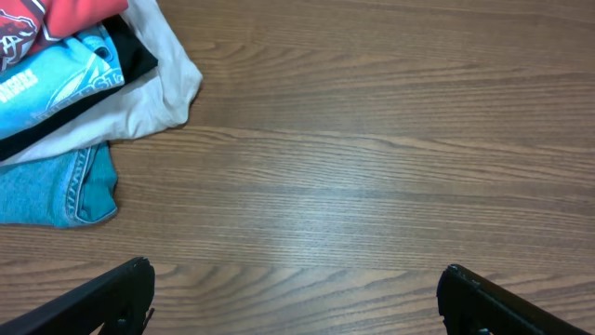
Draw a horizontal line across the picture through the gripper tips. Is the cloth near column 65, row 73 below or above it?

Above.

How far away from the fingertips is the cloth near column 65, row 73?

27.7 cm.

